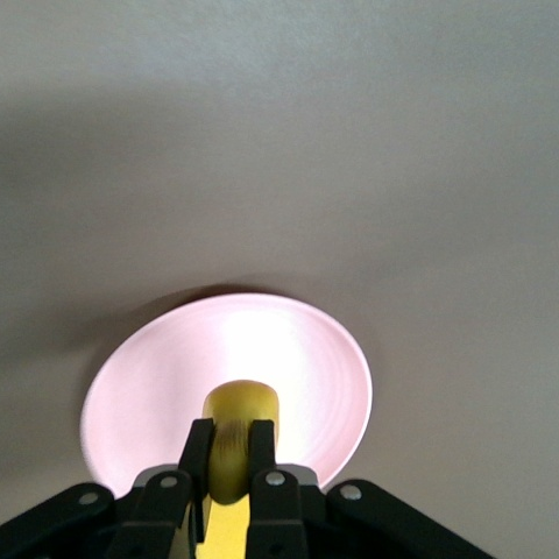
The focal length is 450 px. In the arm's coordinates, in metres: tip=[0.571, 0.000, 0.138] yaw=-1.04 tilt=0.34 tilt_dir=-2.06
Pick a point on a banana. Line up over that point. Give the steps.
Banana: pixel (240, 402)
Where the gripper would land: (232, 445)
Gap right in the image: about 0.005 m
Gap up in the image: about 0.011 m
Image right, in the arm's axes = (cos(yaw), sin(yaw)) = (cos(-1.04), sin(-1.04)) = (0.506, -0.862)
Image up, in the arm's axes = (-sin(yaw), cos(yaw)) = (0.862, 0.506)
Move = gap right * image right + gap up * image up = 0.005 * (0.506, -0.862) + 0.011 * (0.862, 0.506) = (0.012, 0.001) m
Goal = tip + move = (0.571, 0.000) + (0.012, 0.001) = (0.583, 0.001) m
Distance to move = sqrt(0.012^2 + 0.001^2) = 0.012 m
Lined up already (within 0.02 m)? 0.012 < 0.02, so yes
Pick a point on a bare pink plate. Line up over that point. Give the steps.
Bare pink plate: pixel (274, 340)
Where the gripper would land: (232, 445)
Gap right in the image: about 0.046 m
Gap up in the image: about -0.040 m (as if seen from straight overhead; perspective puts the point's pixel above the landing spot)
Image right, in the arm's axes = (cos(yaw), sin(yaw)) = (cos(-1.04), sin(-1.04)) = (0.506, -0.862)
Image up, in the arm's axes = (-sin(yaw), cos(yaw)) = (0.862, 0.506)
Move = gap right * image right + gap up * image up = 0.046 * (0.506, -0.862) + (-0.040) * (0.862, 0.506) = (-0.011, -0.060) m
Goal = tip + move = (0.571, 0.000) + (-0.011, -0.060) = (0.560, -0.060) m
Distance to move = sqrt((-0.011)^2 + (-0.060)^2) = 0.061 m
Lined up already (within 0.02 m)? 0.061 >= 0.02, so no
